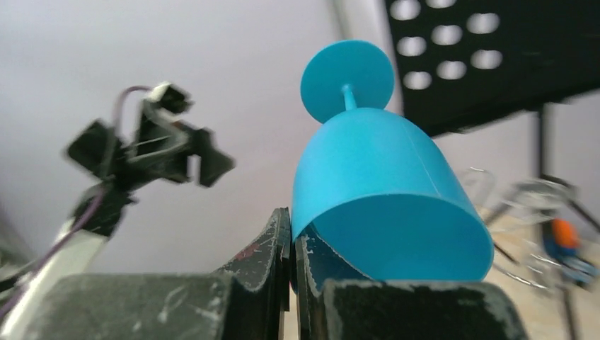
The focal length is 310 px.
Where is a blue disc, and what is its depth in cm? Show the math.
Location: (351, 64)
Edges: (300, 89), (392, 67)
Size in pixels = √((392 − 300)² + (89 − 67)²) = 95 px
Actual size ≈ 6.0 cm
Distance from the camera = focal length × actual size ÷ size in pixels = 310 × 6.0 ÷ 95 = 19.6 cm
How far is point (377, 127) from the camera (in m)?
0.134
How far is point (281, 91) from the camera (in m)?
0.917
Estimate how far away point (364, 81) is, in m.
0.199
